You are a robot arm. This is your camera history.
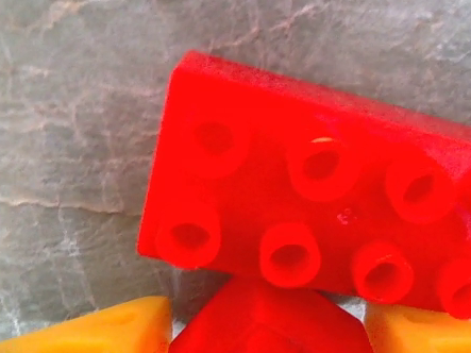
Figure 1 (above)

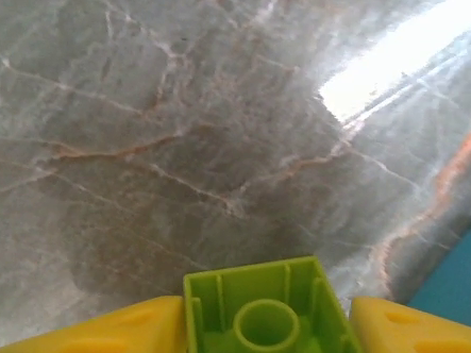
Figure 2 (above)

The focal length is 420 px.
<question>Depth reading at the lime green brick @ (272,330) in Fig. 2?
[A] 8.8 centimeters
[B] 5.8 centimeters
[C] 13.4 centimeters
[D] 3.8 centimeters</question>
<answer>[A] 8.8 centimeters</answer>
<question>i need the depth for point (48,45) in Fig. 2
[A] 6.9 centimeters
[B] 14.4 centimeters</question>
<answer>[A] 6.9 centimeters</answer>
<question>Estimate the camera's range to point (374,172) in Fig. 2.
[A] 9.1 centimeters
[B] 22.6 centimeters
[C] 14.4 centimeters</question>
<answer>[A] 9.1 centimeters</answer>
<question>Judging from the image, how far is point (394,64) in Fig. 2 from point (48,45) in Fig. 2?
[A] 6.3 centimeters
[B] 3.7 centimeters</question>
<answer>[A] 6.3 centimeters</answer>
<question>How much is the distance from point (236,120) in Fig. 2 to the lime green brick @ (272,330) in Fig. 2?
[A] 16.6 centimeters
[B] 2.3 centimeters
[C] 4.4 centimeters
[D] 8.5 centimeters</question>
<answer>[C] 4.4 centimeters</answer>
